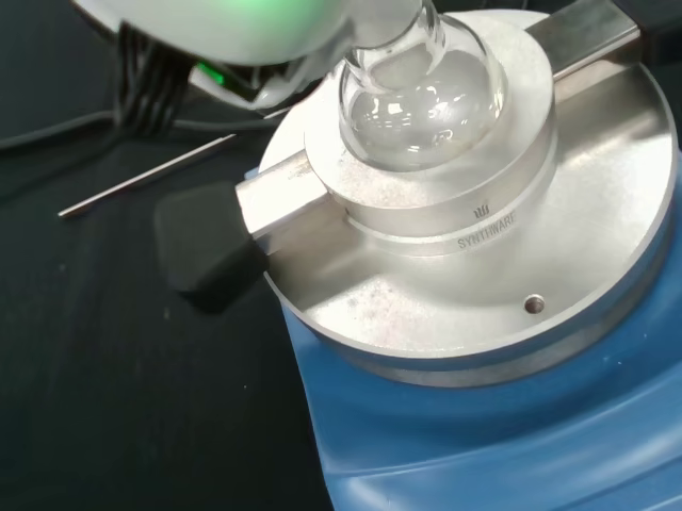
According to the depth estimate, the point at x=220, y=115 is 42.0 centimeters from the camera.
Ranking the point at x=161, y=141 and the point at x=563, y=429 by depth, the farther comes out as the point at x=161, y=141.
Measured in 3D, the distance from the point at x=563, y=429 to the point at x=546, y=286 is 4.5 centimeters.
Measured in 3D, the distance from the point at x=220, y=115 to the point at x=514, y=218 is 27.3 centimeters.
